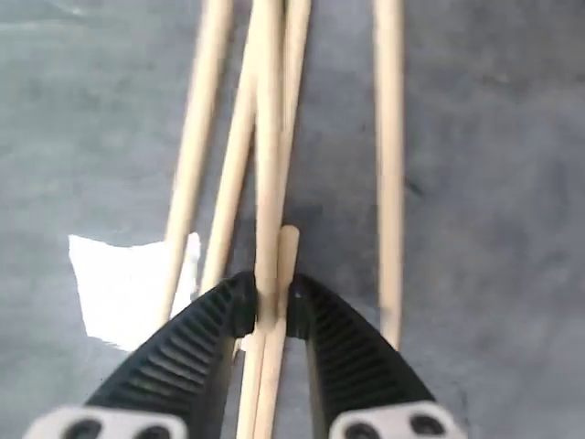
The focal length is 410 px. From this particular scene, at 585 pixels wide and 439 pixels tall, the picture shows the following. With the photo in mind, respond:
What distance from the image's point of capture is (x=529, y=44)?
100 mm

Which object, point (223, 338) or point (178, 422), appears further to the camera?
point (223, 338)

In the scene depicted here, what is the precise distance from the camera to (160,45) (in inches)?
4.11

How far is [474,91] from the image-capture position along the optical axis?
10.4 cm

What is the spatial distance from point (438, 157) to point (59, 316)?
0.121 metres

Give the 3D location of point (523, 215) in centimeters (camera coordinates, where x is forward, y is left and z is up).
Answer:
(11.2, -6.0, 0.1)

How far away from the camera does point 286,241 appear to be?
116 millimetres

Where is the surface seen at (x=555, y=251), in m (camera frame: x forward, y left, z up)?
(0.114, -0.070, -0.009)

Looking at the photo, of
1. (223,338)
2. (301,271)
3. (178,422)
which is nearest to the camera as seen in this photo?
(178,422)

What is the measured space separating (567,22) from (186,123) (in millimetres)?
97

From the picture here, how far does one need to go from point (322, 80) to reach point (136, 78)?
48 millimetres

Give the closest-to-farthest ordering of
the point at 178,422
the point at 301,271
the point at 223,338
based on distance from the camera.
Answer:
the point at 178,422 → the point at 223,338 → the point at 301,271

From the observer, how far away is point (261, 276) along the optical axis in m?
0.116

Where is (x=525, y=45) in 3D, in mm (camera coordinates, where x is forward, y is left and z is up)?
(100, -54, 42)

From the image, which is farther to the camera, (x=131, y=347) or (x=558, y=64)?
(x=131, y=347)

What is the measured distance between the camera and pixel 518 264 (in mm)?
115

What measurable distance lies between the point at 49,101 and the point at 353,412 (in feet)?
0.350

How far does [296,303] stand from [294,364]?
27mm

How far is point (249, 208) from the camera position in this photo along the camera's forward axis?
0.115m

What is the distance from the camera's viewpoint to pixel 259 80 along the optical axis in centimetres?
10.4

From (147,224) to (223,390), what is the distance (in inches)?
2.01

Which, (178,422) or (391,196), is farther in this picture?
(391,196)

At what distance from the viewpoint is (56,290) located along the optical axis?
125mm
